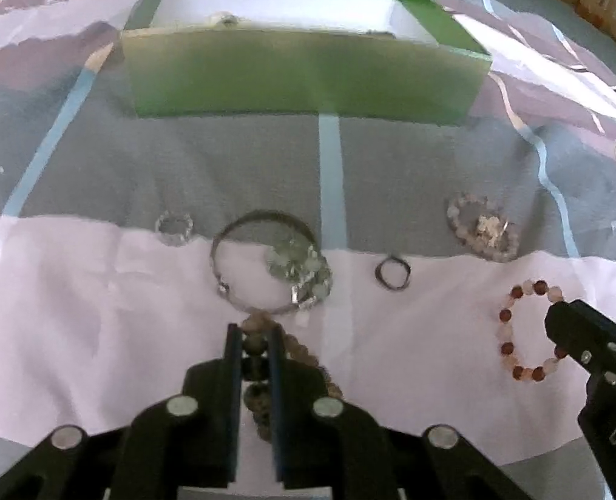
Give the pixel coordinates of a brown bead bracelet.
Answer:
(255, 325)

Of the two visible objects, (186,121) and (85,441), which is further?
(186,121)

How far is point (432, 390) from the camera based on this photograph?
0.173m

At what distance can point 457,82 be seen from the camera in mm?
256

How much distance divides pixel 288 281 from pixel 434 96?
0.191 m

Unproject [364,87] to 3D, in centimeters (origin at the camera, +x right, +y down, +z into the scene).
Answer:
(4.4, -11.7, 25.3)

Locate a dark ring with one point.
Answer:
(394, 273)

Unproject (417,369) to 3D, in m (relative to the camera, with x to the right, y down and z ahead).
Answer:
(0.057, 0.060, 0.178)

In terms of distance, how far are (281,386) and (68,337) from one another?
0.129 m

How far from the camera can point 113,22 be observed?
1.055ft

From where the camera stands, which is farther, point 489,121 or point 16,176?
point 489,121

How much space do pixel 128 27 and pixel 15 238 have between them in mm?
158

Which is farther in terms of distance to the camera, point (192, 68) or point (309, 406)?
point (192, 68)

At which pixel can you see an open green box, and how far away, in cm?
(300, 79), 24.0 cm

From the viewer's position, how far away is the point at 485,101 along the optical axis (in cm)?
32.8

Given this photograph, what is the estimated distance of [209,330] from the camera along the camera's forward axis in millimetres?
171

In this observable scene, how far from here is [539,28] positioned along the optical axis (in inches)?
22.12

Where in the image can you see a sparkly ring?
[174,226]

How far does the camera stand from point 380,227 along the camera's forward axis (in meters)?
0.222

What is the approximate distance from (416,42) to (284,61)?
0.093 m

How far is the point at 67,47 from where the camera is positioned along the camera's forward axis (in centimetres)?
28.7
